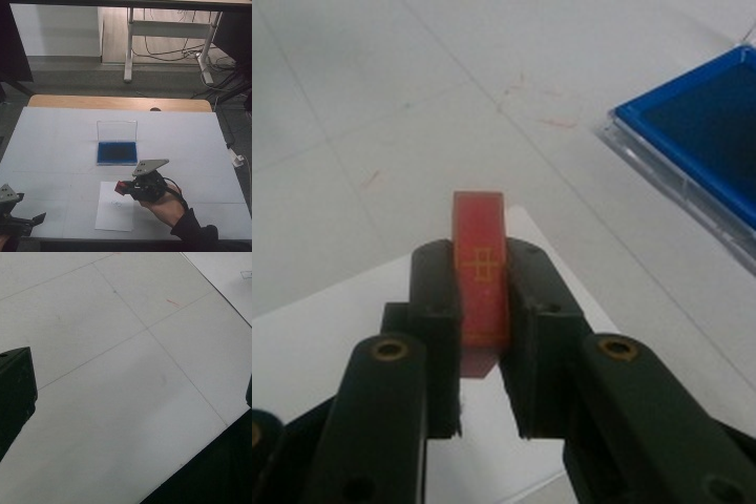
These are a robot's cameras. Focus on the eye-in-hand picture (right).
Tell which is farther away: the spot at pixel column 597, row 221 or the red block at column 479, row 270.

The spot at pixel column 597, row 221.

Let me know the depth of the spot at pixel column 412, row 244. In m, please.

Approx. 0.208 m.

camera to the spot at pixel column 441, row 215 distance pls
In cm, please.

Approx. 21.7 cm.

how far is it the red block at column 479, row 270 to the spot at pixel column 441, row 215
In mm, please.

Approx. 127 mm.

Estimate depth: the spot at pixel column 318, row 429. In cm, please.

Approx. 6.3 cm.

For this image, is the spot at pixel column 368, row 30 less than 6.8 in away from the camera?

No.

